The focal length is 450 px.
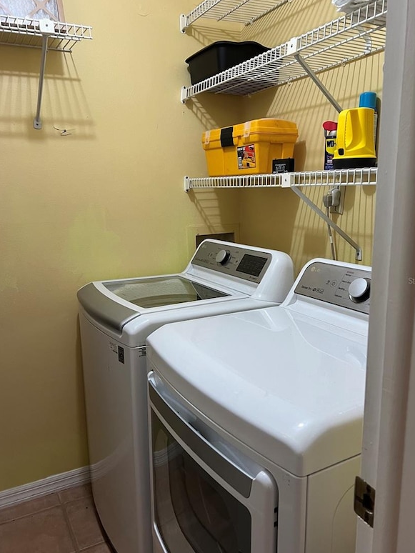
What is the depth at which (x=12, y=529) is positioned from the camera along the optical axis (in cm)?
186

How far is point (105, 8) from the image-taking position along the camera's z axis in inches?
73.4

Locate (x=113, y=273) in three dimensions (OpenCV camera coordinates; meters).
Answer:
(-0.43, -0.01, 2.05)

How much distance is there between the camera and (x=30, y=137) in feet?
5.96

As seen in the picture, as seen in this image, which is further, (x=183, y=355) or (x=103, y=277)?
(x=103, y=277)

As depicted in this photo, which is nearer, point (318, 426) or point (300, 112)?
point (318, 426)

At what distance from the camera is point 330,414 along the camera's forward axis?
812 mm

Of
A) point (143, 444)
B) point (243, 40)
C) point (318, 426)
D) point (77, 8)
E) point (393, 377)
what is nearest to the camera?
point (393, 377)

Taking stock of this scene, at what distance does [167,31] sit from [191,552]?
202 cm

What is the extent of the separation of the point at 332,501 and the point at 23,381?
152 centimetres

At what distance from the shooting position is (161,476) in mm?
1333

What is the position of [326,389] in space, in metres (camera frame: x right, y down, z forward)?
(0.25, 0.23, 0.91)

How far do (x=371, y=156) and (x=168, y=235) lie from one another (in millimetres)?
1057

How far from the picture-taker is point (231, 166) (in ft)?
6.27

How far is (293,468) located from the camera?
766 mm

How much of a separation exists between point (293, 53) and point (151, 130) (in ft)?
2.75

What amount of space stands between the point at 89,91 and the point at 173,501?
160cm

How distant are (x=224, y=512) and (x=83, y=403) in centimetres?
125

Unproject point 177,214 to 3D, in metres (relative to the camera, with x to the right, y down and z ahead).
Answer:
(-0.14, -0.30, 2.15)

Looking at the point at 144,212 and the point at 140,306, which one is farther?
the point at 144,212

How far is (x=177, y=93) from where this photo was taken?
2073mm

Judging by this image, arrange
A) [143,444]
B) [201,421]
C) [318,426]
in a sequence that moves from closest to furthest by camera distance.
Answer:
[318,426] → [201,421] → [143,444]

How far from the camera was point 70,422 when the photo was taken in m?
2.06
